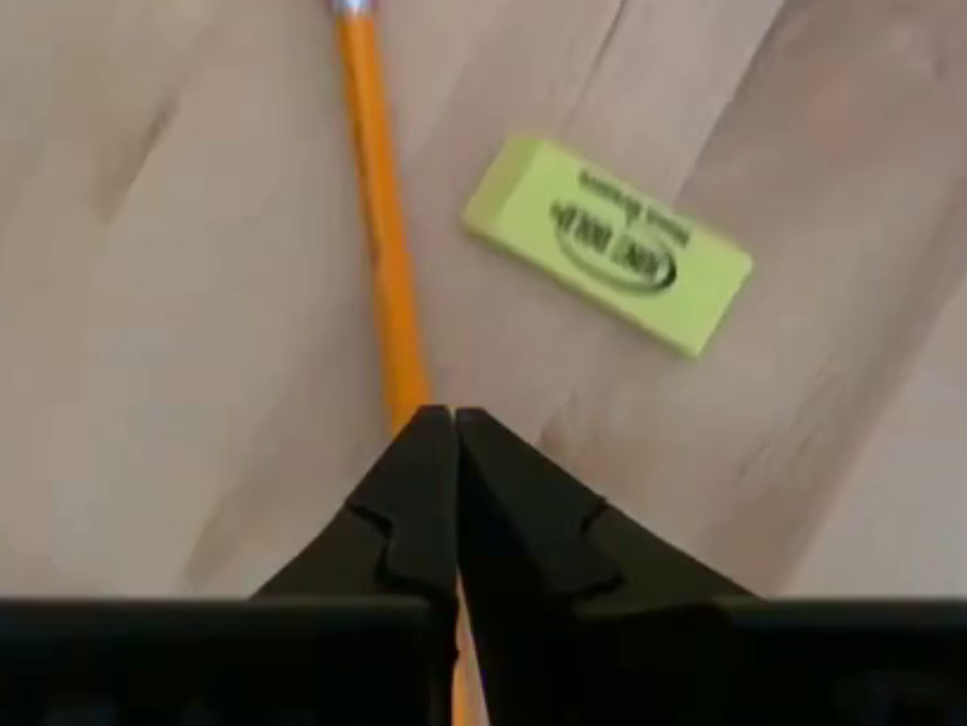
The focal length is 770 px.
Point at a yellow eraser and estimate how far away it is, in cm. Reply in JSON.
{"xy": [606, 242], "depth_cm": 13.8}
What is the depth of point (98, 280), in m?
0.147
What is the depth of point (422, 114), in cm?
14.5
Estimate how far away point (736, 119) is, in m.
0.141
